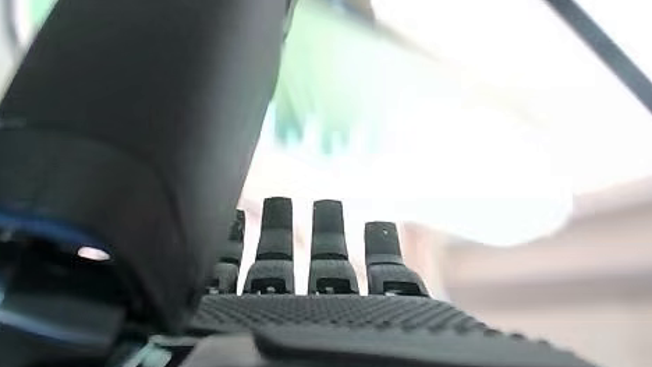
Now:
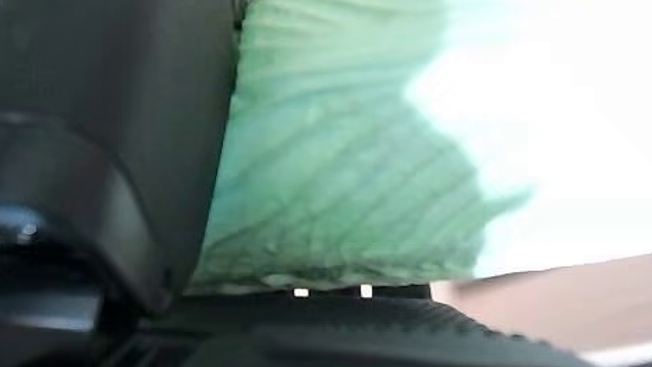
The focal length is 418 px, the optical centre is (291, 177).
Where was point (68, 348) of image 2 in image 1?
on the gripper
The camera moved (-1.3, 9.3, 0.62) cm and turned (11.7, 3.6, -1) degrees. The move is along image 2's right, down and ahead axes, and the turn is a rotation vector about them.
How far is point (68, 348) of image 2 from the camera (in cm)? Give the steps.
In image 1: it moves with the camera, so can't triangulate
Estimated depth ≈ 5.3 cm
